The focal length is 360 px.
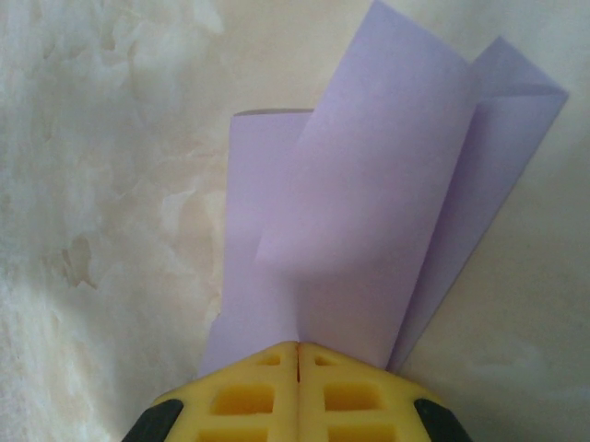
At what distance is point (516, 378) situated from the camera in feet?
0.209

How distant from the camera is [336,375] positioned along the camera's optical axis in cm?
7.3

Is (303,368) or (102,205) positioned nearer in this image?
(303,368)

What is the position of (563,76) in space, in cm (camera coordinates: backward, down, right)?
(-5.7, -2.4, 4.3)

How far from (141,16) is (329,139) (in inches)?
4.06

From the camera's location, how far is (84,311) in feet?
0.616

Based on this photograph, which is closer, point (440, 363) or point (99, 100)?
point (440, 363)

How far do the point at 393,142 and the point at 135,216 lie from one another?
11.4 cm

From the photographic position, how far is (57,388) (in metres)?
0.223

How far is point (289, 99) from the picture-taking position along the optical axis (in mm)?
93

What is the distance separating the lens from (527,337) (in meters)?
0.062

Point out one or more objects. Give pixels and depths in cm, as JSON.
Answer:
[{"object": "paper", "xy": [369, 212], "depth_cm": 7.7}]

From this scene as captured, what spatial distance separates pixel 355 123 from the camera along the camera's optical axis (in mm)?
77

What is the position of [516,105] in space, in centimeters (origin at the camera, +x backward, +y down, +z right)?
(-6.0, -2.0, 3.7)

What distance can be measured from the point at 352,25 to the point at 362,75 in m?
0.014

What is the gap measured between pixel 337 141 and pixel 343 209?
0.015m

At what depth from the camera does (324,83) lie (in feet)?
0.280

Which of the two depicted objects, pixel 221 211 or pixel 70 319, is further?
pixel 70 319
